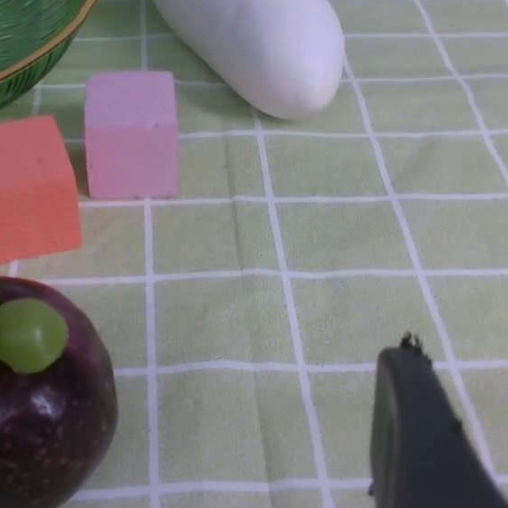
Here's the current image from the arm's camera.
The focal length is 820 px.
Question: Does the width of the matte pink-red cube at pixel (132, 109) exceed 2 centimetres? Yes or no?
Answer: Yes

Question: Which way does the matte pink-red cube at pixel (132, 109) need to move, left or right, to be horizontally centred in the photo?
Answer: Right

